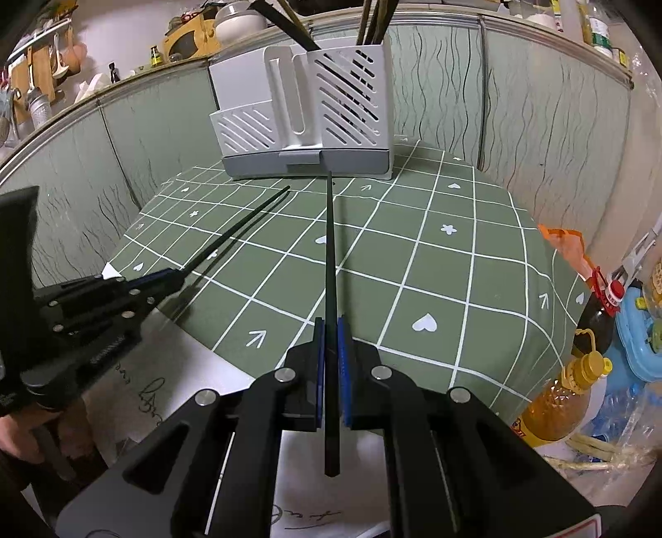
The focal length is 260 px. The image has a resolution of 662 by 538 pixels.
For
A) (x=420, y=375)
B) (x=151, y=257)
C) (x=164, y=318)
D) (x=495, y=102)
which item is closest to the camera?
(x=420, y=375)

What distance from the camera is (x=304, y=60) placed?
20.8cm

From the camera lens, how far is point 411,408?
0.062m

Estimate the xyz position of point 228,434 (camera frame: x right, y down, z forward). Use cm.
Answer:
(-3.2, 5.5, 6.5)

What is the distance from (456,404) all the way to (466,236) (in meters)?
0.173

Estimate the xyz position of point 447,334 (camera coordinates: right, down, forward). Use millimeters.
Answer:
(73, 42, 138)

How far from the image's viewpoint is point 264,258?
210 millimetres

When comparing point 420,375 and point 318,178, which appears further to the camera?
point 318,178

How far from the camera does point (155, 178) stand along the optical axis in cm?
66.7

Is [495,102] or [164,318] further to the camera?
[495,102]

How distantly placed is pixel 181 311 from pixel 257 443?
0.534 feet

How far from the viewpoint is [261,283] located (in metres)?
0.190

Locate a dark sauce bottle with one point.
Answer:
[599, 314]

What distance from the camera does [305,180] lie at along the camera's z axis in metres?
0.309

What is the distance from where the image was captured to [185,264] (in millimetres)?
221

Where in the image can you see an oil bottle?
(558, 401)

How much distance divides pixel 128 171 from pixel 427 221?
0.828 m

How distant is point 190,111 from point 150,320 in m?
0.857

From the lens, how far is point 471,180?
275 millimetres
